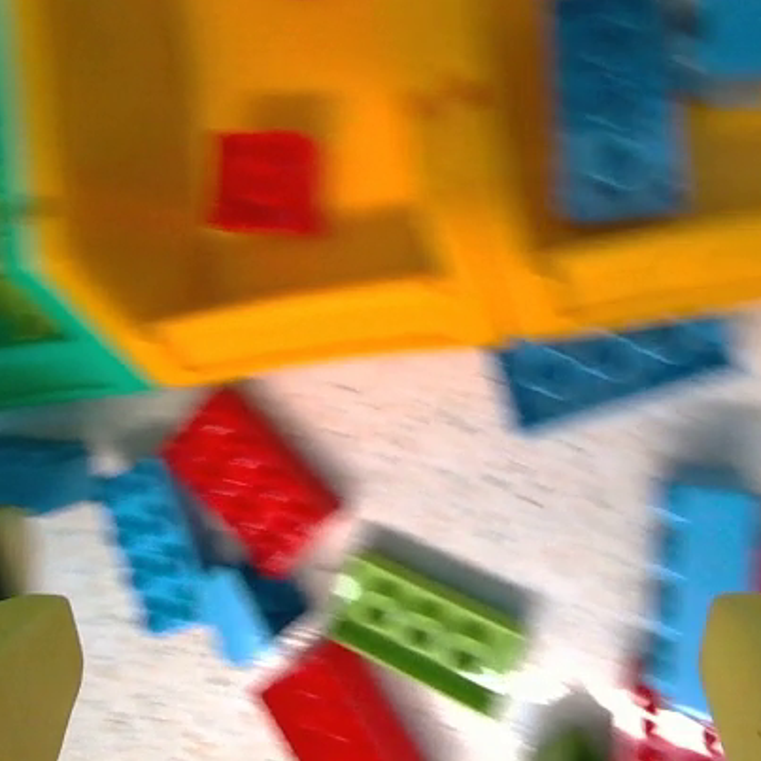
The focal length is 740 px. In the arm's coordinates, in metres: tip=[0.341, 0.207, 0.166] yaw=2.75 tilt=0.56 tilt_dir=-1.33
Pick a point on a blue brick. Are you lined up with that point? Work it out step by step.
Blue brick: pixel (559, 378)
Spot straight below the gripper: (553, 453)
Offset right in the picture ≈ 0.006 m
Offset up in the picture ≈ 0.025 m
Picture right, in the arm's axes = (cos(yaw), sin(yaw)) = (cos(2.75), sin(2.75)) = (-0.924, 0.382)
Picture up, in the arm's axes = (-sin(yaw), cos(yaw)) = (-0.382, -0.924)
Move = offset right * picture right + offset up * picture up = 0.006 * (-0.924, 0.382) + 0.025 * (-0.382, -0.924) = (-0.015, -0.021) m
Target = tip + move = (0.341, 0.207) + (-0.015, -0.021) = (0.326, 0.186) m
Distance to move = sqrt((-0.015)^2 + (-0.021)^2) = 0.026 m
Lined up (within 0.02 m)? 0.026 >= 0.02, so no
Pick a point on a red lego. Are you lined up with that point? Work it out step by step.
Red lego: pixel (329, 709)
Spot straight below the gripper: (553, 453)
Offset right in the picture ≈ -0.071 m
Offset up in the picture ≈ -0.087 m
Picture right, in the arm's axes = (cos(yaw), sin(yaw)) = (cos(2.75), sin(2.75)) = (-0.924, 0.382)
Picture up, in the arm's axes = (-sin(yaw), cos(yaw)) = (-0.382, -0.924)
Move = offset right * picture right + offset up * picture up = -0.071 * (-0.924, 0.382) + (-0.087) * (-0.382, -0.924) = (0.099, 0.053) m
Target = tip + move = (0.341, 0.207) + (0.099, 0.053) = (0.440, 0.260) m
Distance to move = sqrt(0.099^2 + 0.053^2) = 0.112 m
Lined up (within 0.02 m)? 0.112 >= 0.02, so no
